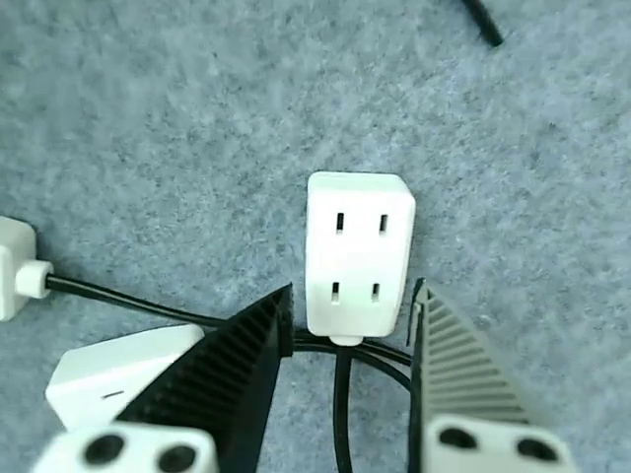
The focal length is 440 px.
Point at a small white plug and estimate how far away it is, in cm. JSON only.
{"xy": [360, 212], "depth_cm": 12.6}
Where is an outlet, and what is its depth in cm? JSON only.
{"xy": [97, 378], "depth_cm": 14.4}
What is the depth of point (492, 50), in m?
0.126
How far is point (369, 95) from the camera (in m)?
0.130
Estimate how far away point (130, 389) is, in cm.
14.7
